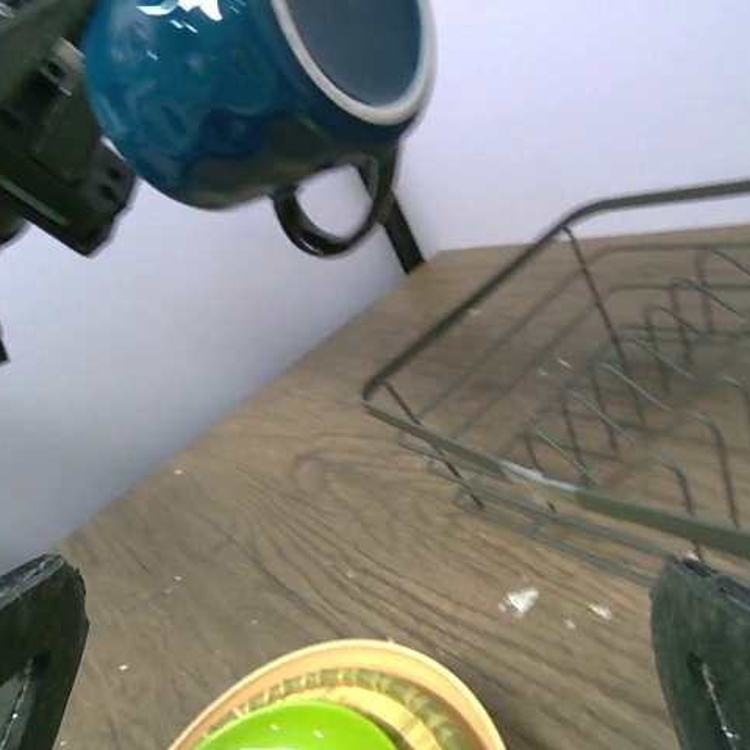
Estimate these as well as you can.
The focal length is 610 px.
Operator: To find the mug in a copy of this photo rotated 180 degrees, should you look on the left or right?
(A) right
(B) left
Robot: (A) right
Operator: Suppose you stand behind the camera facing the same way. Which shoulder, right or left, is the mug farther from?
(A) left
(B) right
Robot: (B) right
